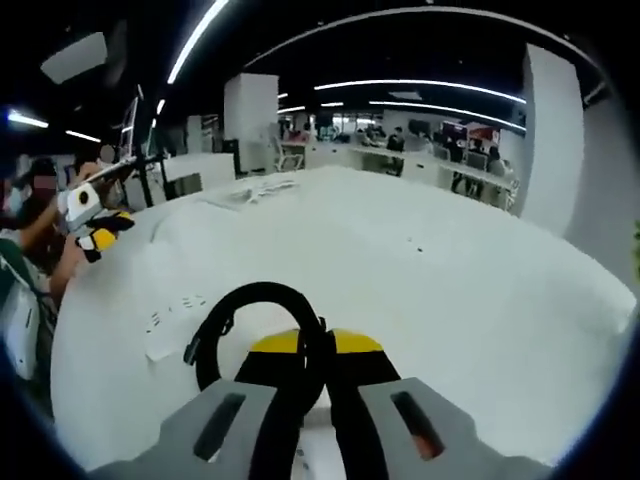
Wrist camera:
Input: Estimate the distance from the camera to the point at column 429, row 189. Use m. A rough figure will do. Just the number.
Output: 0.8
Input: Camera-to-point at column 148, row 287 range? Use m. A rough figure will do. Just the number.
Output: 0.2
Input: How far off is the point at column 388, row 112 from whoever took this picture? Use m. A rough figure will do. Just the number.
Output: 4.3
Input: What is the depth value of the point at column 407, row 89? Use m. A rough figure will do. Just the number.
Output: 3.6
